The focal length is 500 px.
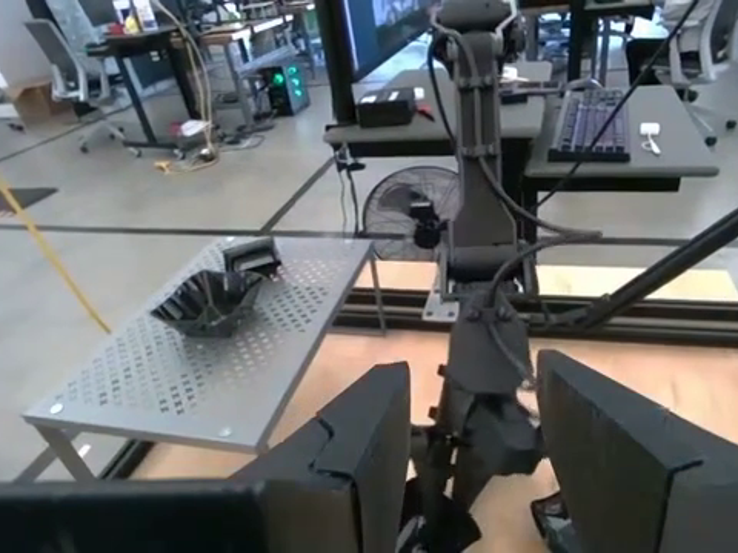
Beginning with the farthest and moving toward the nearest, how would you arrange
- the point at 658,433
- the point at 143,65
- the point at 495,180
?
the point at 143,65, the point at 495,180, the point at 658,433

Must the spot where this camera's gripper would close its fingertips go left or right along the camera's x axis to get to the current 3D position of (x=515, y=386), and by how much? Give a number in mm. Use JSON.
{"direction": "right", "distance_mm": 83}

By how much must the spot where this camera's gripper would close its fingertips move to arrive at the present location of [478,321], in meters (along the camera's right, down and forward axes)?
(0.059, 0.013, 0.250)

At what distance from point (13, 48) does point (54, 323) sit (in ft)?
12.20

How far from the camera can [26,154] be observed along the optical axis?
464.5 centimetres

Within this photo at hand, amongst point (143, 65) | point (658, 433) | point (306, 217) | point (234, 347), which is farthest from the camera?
point (143, 65)

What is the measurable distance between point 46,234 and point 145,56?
1.66 m

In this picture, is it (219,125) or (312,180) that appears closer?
(312,180)

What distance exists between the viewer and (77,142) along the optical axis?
4.72 metres

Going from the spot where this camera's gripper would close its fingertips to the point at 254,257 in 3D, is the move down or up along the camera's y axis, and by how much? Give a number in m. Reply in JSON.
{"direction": "up", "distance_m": 0.042}

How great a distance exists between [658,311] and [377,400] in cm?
66.1

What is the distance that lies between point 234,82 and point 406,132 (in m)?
3.60

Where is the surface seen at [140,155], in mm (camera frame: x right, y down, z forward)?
(-1797, -957, 4150)

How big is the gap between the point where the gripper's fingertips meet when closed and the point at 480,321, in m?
0.26

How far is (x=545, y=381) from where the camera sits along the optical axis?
0.313 ft

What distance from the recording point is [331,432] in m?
0.07

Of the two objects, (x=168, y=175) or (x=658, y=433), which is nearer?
(x=658, y=433)

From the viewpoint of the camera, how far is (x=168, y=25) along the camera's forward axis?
361.5 cm

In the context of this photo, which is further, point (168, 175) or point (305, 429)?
point (168, 175)

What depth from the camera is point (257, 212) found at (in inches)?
117.75

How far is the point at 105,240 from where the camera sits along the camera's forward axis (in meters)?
2.98

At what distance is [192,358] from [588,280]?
0.56 meters

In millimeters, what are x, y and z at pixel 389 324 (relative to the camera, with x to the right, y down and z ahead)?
(31, 69, 713)

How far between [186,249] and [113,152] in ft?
7.02

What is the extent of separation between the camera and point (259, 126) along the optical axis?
14.393 feet

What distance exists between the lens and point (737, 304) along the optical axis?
1.941ft

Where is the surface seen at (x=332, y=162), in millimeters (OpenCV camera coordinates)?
(-240, -785, 3470)
